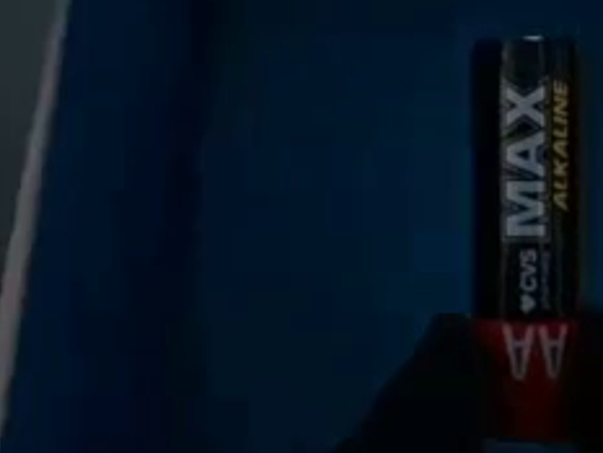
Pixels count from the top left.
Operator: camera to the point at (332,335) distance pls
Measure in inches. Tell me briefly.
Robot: Approximately 8.3 inches.
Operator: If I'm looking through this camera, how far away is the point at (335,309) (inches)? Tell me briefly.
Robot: 8.3 inches, roughly.
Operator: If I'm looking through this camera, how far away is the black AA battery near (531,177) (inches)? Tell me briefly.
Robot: Depth: 3.7 inches.
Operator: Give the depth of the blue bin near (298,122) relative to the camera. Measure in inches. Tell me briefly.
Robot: About 8.5 inches from the camera.
